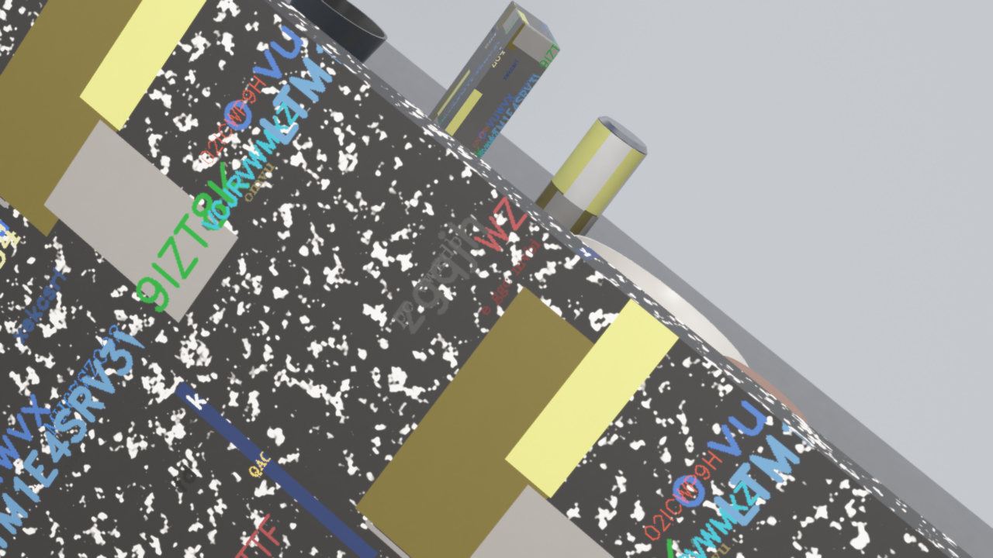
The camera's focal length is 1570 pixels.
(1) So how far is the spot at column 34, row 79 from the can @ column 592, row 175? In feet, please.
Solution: 3
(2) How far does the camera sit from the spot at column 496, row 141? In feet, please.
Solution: 18
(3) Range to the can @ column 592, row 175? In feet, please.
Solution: 4
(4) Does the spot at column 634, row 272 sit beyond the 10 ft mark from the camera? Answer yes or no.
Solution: no
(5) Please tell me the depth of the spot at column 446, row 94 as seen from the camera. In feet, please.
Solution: 4
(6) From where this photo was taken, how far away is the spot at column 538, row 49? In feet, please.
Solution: 4
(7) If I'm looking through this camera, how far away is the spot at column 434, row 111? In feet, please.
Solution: 4
